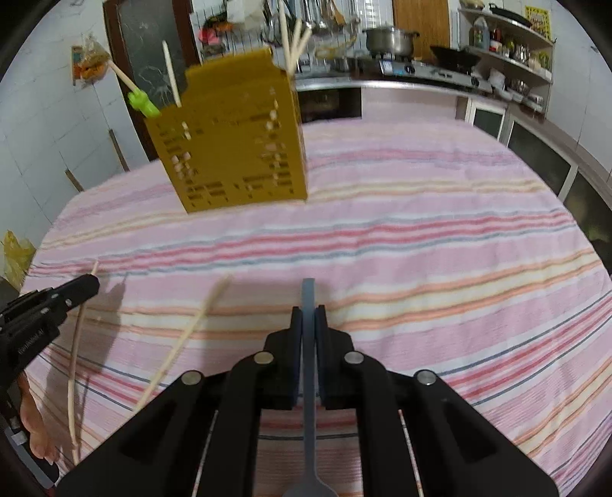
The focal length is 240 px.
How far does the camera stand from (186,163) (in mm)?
212

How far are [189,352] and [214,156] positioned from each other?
7.11 inches

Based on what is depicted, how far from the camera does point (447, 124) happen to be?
35.6cm

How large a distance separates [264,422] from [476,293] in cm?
17.7

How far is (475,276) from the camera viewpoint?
0.16 meters

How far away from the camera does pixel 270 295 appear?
0.572 ft

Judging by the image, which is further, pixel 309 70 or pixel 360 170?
pixel 309 70

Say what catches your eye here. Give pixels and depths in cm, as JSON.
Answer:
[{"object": "grey utensil handle", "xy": [309, 382], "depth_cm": 10.3}]

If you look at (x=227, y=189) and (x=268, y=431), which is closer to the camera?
(x=268, y=431)

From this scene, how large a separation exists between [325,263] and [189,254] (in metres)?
0.13

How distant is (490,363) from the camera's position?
11.3 cm

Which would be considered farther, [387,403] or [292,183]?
[292,183]

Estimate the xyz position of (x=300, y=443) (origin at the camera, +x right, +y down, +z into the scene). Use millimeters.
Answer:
(-4, 112, 103)

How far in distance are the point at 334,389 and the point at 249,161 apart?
0.21 m

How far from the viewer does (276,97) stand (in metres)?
0.17

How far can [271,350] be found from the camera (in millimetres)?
80

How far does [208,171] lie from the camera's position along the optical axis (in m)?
0.22

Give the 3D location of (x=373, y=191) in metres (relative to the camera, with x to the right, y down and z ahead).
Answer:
(0.070, -0.064, 0.240)
